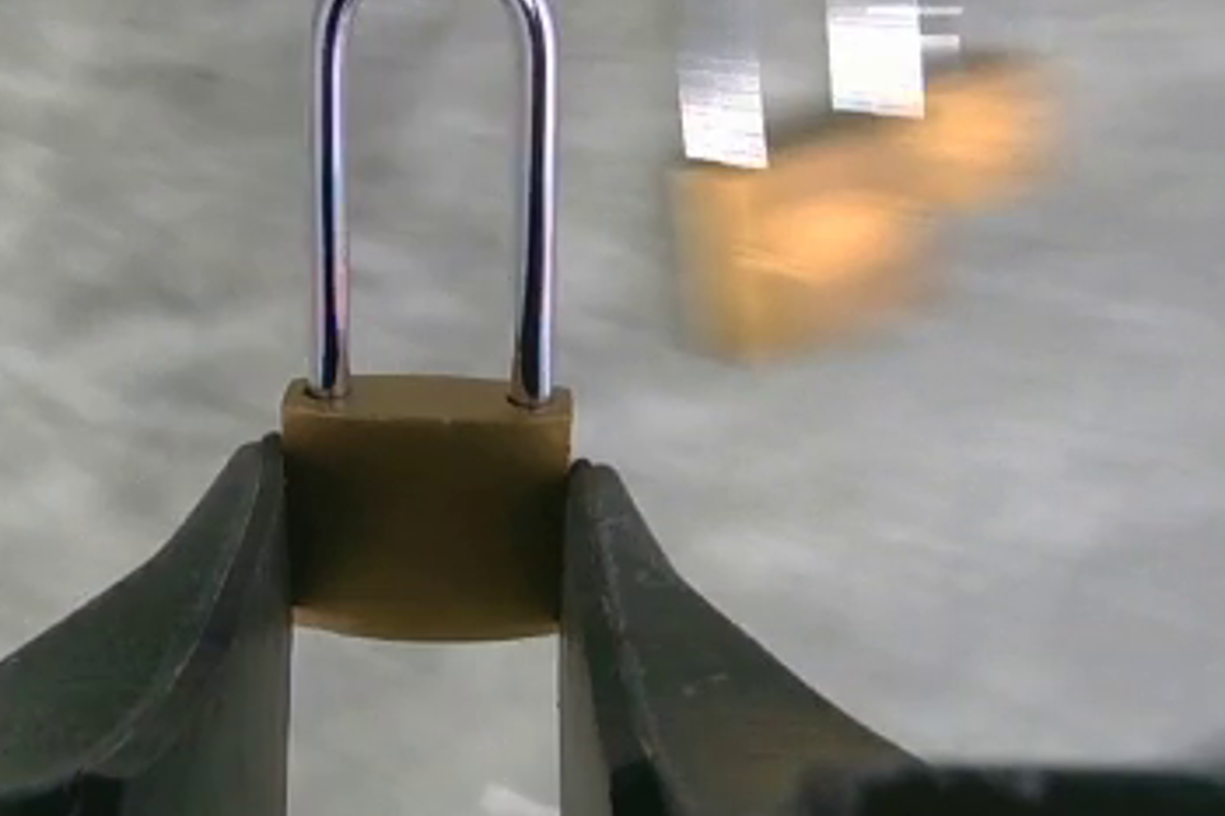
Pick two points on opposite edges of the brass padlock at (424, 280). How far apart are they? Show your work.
Real span ≈ 2.3 cm
Edges: (316, 280), (551, 280)
Span in pixels = 551 - 316 = 235 px
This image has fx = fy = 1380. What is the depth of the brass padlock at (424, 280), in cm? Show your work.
Depth = focal length * real span / span in pixels = 1380 * 2.3 / 235 = 13.5 cm
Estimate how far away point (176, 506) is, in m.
0.28
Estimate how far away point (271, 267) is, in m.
0.27
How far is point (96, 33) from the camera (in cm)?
24.0
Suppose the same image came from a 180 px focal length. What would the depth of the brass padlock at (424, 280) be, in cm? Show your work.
Depth = focal length * real span / span in pixels = 180 * 2.3 / 235 = 1.8 cm
